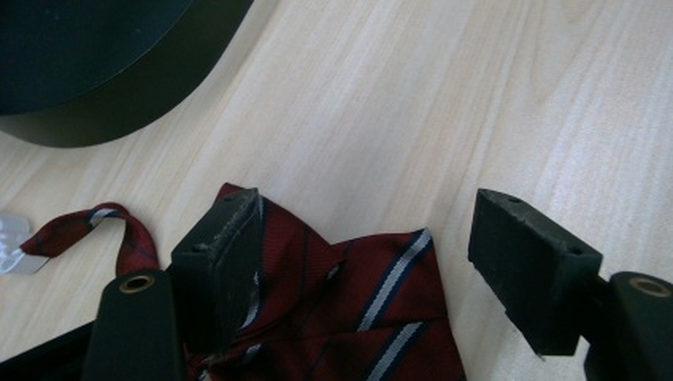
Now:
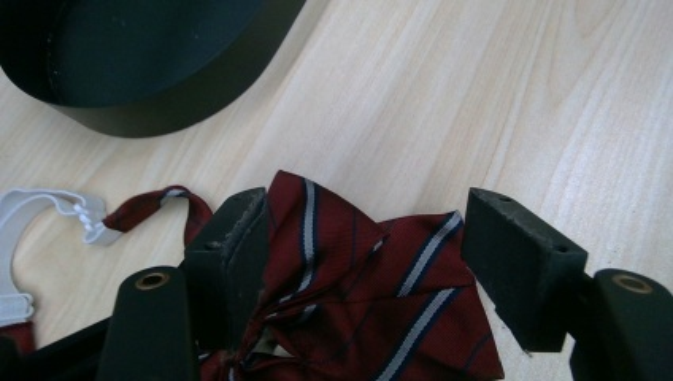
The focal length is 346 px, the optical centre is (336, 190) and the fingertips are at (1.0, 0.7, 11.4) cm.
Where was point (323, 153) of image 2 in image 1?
[276, 162]
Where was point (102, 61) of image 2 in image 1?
[33, 59]
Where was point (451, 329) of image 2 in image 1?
[418, 371]
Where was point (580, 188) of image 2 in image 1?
[568, 198]
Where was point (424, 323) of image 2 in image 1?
[387, 363]
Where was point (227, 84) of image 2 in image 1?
[168, 85]
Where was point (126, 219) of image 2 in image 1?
[49, 244]
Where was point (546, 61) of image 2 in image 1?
[529, 50]
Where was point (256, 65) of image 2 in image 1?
[204, 62]
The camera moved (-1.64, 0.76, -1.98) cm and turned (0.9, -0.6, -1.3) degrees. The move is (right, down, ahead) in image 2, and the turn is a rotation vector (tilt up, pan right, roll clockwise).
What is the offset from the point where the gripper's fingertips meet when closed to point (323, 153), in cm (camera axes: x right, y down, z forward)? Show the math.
In image 1: (276, 162)
Lens distortion: small
Without the rotation = (276, 162) rotated by (-0.9, 0.6, 1.3) degrees = (280, 166)
Shift in x = 280 − 323 = -43 px
Pixels from centre = 280 − 336 = -56 px
Depth = (focal length × move right − pixels from centre × move ahead) / shift = (346 × (-1.64) − (-56) × (-1.98)) / (-43) = (-567.44 − 110.88) / (-43) = -678.32 / (-43) = 15.8 cm
Right of the camera = (x − centre x) × depth / focal length = (323 − 336) × 15.8 / 346 = -0.6 cm
Down from the camera = (y − centre y) × depth / focal length = (153 − 190) × 15.8 / 346 = -1.7 cm
From the fingertips = (right, down, depth) − fingertips = (-0.6, -1.7, 15.8) − (1.0, 0.7, 11.4) = (-1.6, -2.4, 4.4) cm
Between the fingers? no
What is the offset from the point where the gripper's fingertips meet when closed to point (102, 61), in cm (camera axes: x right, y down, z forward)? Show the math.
In image 1: (33, 59)
Lens distortion: small
Without the rotation = (33, 59) rotated by (-0.9, 0.6, 1.3) degrees = (44, 60)
Shift in x = 44 − 102 = -58 px
Pixels from centre = 44 − 336 = -292 px
Depth = (focal length × move right − pixels from centre × move ahead) / shift = (346 × (-1.64) − (-292) × (-1.98)) / (-58) = (-567.44 − 578.16) / (-58) = -1145.6 / (-58) = 19.8 cm
Right of the camera ≈ -13.6 cm
Down from the camera ≈ -7.5 cm
From the fingertips = (right, down, depth) − fingertips = (-13.6, -7.5, 19.8) − (1.0, 0.7, 11.4) = (-14.6, -8.2, 8.4) cm
Between the fingers? no
